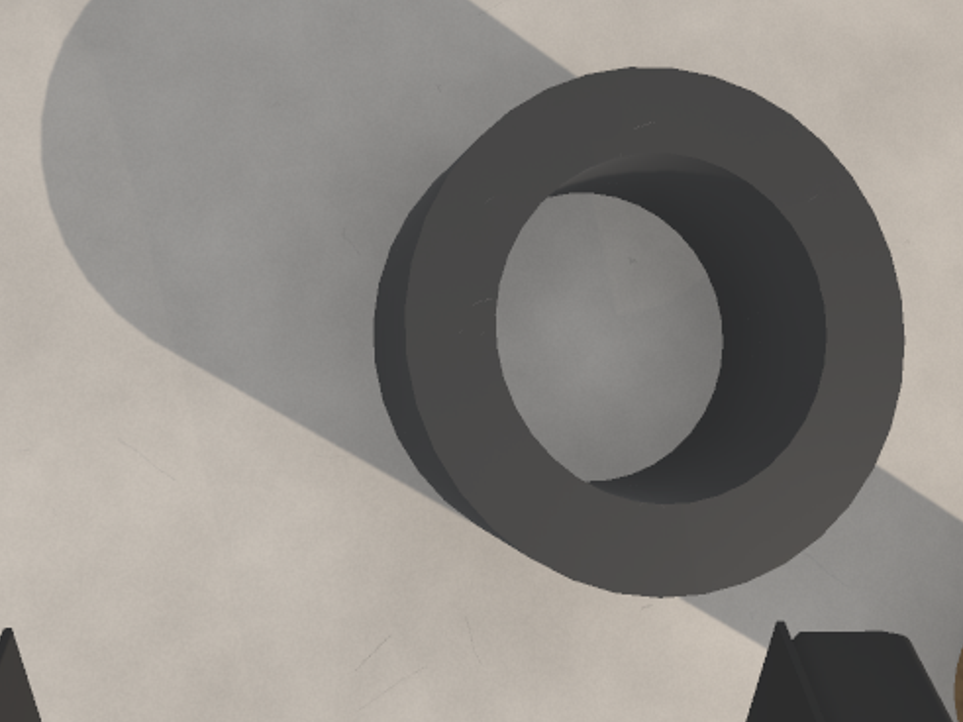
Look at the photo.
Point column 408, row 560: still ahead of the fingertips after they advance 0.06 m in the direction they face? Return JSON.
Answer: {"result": true}
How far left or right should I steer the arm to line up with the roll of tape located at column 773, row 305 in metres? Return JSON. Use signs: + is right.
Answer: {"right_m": 0.092}
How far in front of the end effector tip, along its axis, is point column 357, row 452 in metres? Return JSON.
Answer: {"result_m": 0.118}
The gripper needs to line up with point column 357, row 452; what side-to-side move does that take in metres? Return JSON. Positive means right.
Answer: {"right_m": -0.010}
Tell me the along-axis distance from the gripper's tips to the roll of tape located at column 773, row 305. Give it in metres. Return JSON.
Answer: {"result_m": 0.131}
